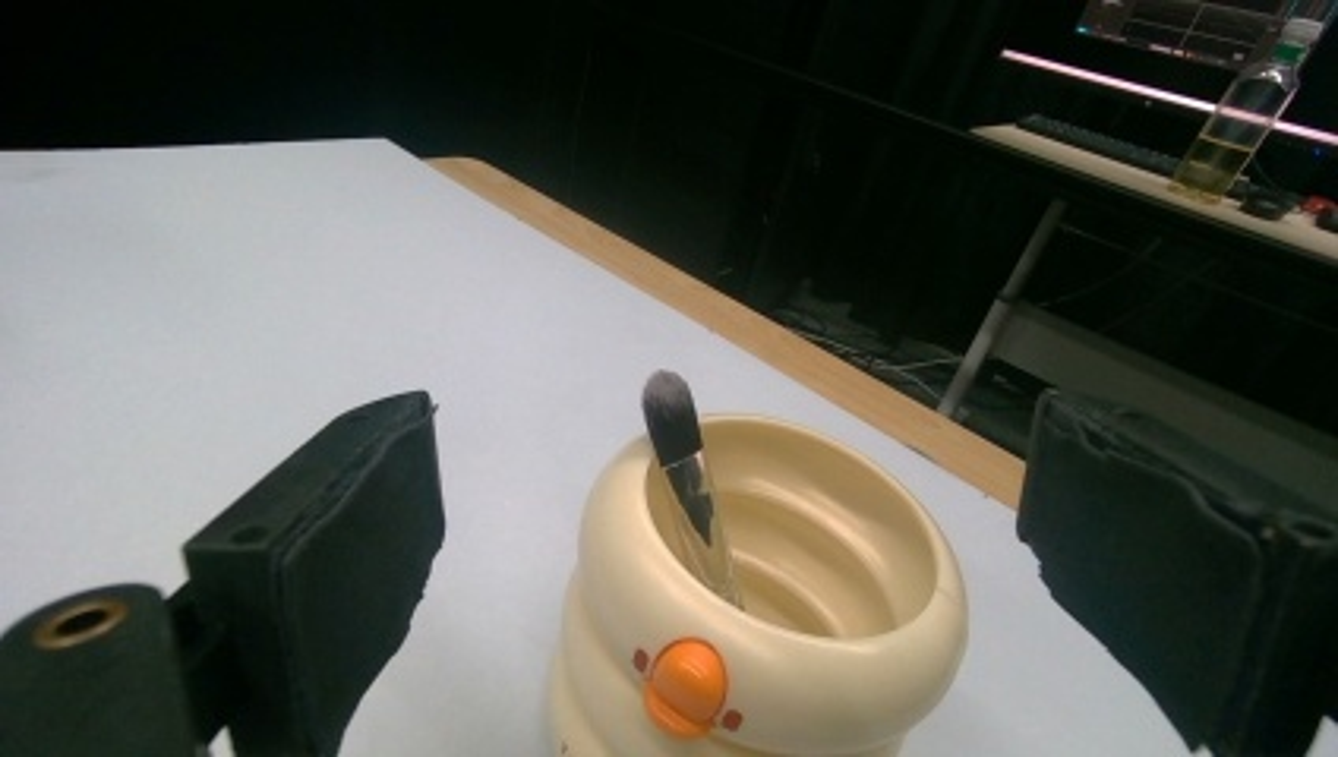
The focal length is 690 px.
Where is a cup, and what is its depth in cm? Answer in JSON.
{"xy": [758, 629], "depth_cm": 14.4}
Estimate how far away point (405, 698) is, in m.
0.214
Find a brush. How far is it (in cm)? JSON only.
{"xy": [686, 474], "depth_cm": 18.4}
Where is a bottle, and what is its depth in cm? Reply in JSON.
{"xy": [1244, 121], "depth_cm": 100.6}
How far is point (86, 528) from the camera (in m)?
0.237
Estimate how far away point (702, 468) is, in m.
0.189
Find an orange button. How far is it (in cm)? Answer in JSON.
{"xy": [689, 682], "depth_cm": 14.0}
